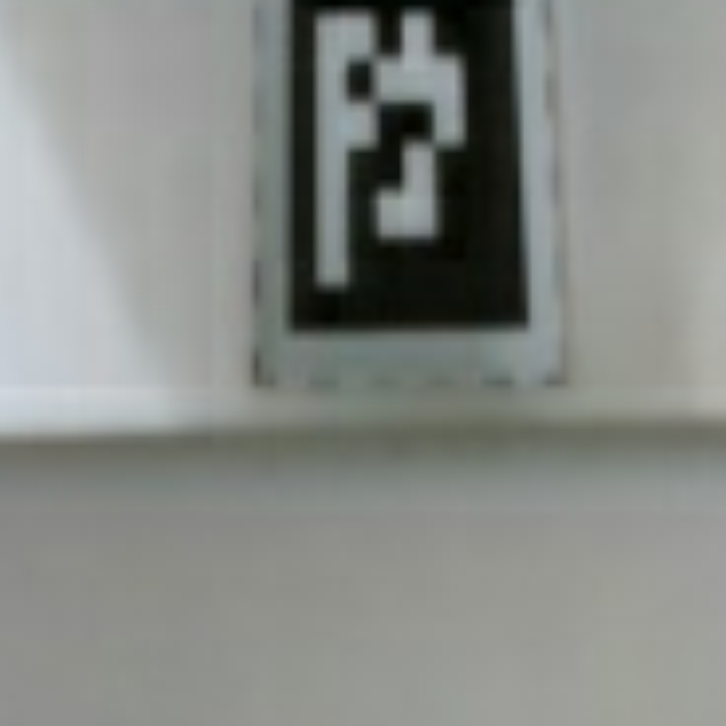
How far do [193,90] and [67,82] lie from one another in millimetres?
10

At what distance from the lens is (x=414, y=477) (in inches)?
2.55

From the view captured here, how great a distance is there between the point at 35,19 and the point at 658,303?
5.0 cm

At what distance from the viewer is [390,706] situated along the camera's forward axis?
0.066 m

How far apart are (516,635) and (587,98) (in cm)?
3.7

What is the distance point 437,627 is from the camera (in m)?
0.065

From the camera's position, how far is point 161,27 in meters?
0.097

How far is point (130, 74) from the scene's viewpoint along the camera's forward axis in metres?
0.097

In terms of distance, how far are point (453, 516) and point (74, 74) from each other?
4.6 centimetres

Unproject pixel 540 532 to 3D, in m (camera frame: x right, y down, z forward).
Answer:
(0.009, 0.005, 0.065)

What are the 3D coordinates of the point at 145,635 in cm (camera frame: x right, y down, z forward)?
(-1.1, 0.8, 6.5)

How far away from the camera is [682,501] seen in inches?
2.57

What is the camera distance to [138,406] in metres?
0.096

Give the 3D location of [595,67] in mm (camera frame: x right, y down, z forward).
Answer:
(18, -13, 96)

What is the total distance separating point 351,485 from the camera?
2.55 inches

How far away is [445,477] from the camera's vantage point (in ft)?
0.213
